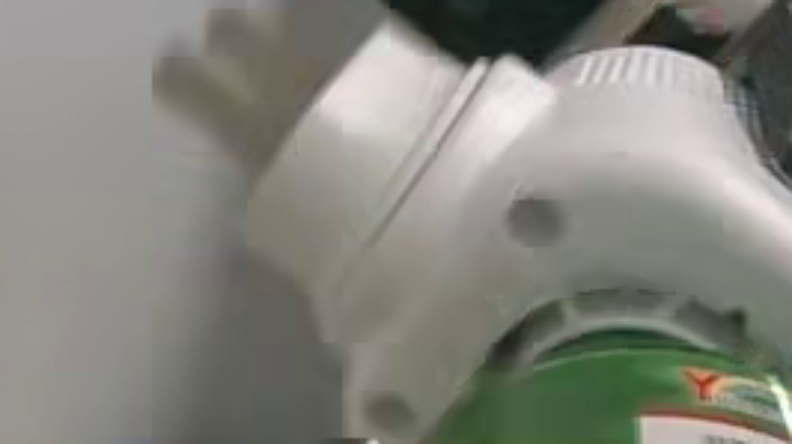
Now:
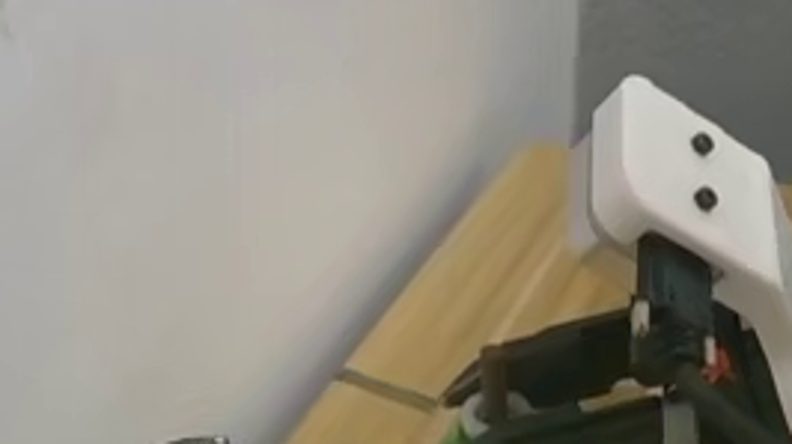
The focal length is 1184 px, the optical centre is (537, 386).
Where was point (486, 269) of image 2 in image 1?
out of view
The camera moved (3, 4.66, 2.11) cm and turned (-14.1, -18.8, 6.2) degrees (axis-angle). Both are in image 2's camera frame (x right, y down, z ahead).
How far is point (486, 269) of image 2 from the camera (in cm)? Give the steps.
Match in image 1: out of view, so can't triangulate
Depth by eye ≈ 51.7 cm
